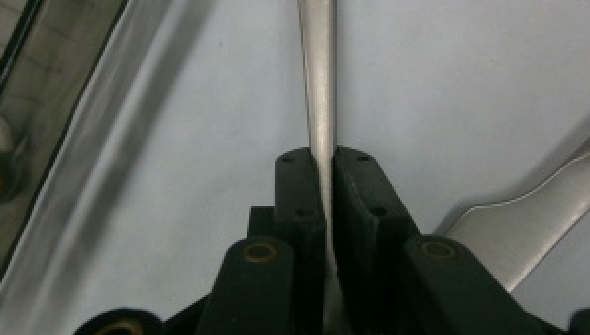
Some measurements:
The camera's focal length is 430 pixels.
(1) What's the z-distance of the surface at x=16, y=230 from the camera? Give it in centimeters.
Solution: approximately 11.4 centimeters
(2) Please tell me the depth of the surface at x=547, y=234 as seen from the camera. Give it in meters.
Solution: approximately 0.106 meters
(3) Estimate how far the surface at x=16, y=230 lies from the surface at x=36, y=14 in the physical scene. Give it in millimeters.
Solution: approximately 61 millimeters
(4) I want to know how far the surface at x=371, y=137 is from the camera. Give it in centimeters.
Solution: approximately 11.0 centimeters
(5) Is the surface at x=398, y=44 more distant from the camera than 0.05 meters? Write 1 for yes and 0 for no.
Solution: 1
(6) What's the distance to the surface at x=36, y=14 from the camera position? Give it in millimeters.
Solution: approximately 86 millimeters
